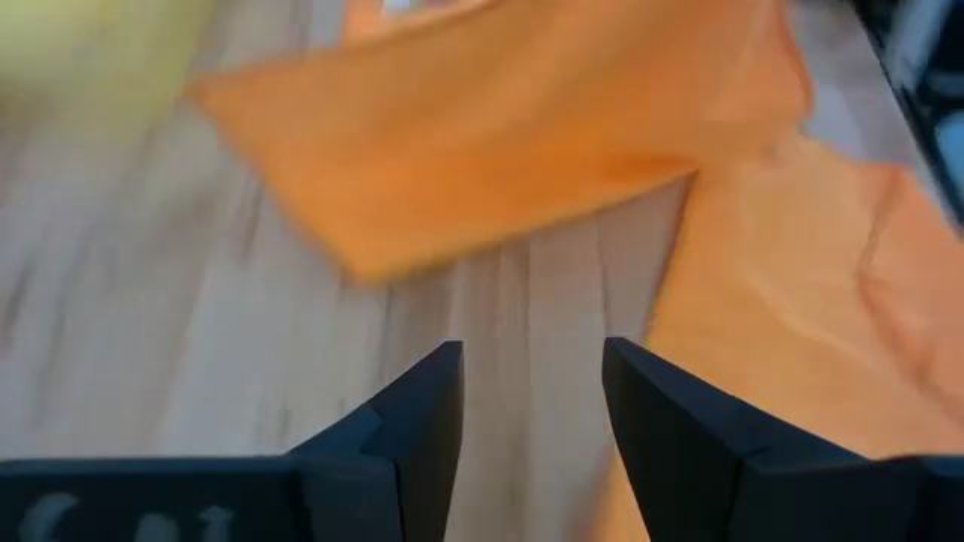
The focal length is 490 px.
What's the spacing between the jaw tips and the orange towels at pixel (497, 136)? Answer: The fingertips are 228 millimeters from the orange towels at pixel (497, 136).
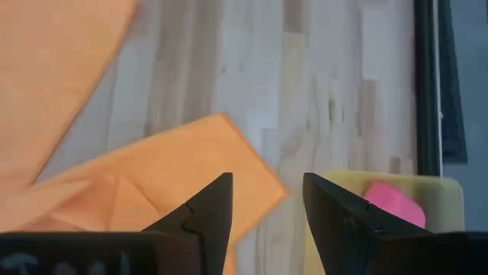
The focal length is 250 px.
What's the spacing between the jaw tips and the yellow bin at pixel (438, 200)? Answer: The fingertips are 341 millimeters from the yellow bin at pixel (438, 200).
